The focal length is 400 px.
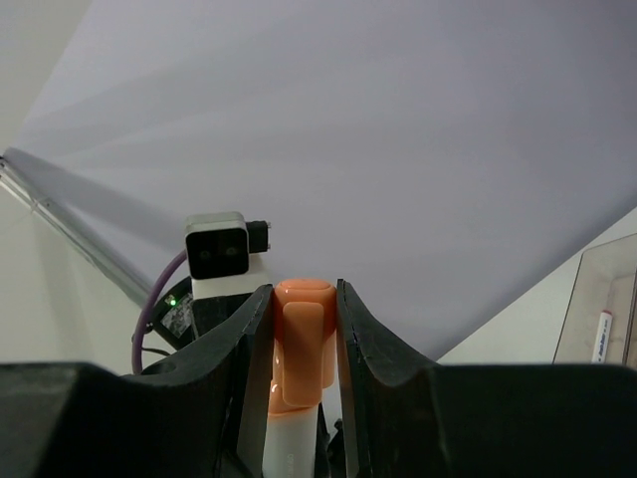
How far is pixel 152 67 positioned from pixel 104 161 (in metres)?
0.20

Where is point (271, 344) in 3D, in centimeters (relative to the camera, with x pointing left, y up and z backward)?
(1.5, -3.2, -12.4)

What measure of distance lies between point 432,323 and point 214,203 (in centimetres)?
47.1

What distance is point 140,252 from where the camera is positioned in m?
0.77

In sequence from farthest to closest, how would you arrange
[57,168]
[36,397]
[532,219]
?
[57,168] → [532,219] → [36,397]

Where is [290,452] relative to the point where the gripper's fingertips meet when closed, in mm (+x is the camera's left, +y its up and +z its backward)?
(7, -69, -15)

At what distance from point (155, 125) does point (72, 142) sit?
0.17 m

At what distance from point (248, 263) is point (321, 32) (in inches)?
18.61

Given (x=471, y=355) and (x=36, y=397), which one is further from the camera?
(x=471, y=355)

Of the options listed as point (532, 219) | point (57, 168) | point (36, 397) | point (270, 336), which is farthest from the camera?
point (57, 168)

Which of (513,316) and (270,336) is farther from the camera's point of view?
(513,316)

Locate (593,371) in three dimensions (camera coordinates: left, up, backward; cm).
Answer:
(-2.4, -1.1, -3.3)

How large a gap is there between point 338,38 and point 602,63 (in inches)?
15.82

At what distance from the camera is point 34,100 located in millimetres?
677

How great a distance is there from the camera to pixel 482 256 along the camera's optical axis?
2.328 ft

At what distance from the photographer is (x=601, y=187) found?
644mm

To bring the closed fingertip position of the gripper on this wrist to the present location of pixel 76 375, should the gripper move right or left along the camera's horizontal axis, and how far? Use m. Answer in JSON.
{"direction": "left", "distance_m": 0.016}

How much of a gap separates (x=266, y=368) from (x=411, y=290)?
0.67 metres

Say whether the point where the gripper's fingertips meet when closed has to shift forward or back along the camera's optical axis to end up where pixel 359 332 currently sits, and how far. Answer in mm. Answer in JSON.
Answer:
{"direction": "back", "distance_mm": 53}

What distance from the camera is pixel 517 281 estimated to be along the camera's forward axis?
28.05 inches

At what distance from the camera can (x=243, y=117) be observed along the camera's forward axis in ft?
2.13

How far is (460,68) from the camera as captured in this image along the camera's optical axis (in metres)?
0.62

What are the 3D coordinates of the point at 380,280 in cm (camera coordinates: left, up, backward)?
(-11.5, -7.4, -75.5)

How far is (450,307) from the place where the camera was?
74.8 centimetres

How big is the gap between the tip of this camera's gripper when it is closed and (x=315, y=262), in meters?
0.60

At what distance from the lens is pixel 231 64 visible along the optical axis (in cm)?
62.0

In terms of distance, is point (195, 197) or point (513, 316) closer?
point (513, 316)
